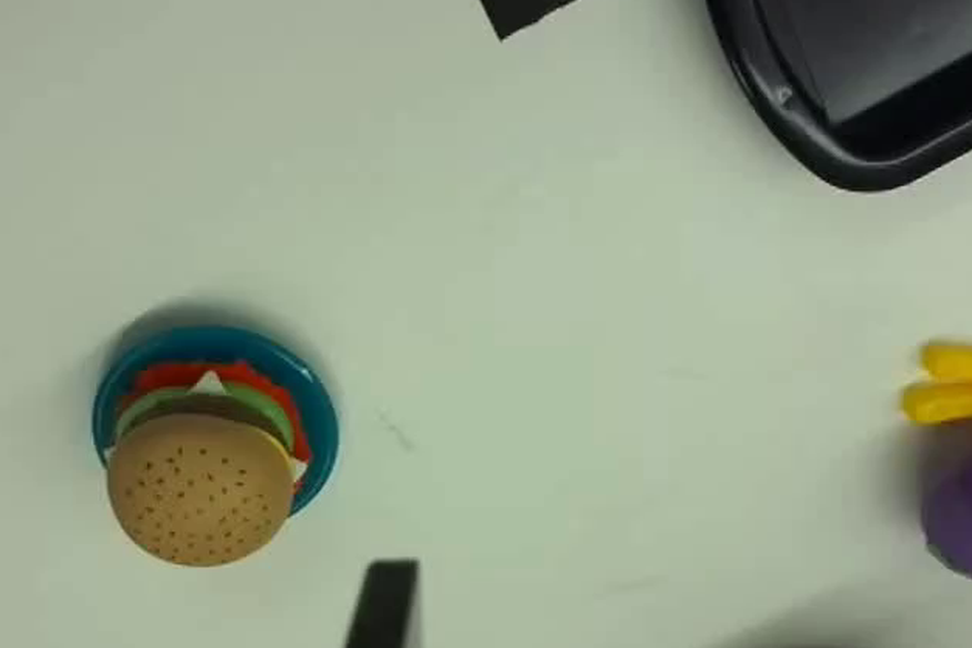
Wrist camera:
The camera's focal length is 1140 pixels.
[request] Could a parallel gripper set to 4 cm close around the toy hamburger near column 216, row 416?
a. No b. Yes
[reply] a. No
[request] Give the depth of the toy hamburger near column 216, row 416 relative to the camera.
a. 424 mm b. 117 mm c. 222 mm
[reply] a. 424 mm
